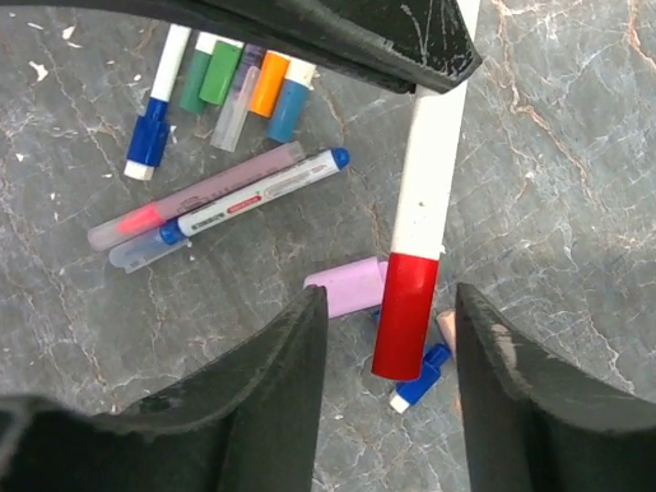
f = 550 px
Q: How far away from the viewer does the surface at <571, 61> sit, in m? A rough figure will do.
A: 0.26
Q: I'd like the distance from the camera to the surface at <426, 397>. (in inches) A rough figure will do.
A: 12
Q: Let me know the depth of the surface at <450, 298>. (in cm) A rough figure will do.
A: 28
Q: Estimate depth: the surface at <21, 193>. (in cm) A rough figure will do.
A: 31
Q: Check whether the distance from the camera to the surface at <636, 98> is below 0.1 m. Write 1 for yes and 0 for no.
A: 0
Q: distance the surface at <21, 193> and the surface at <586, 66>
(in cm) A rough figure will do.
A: 30
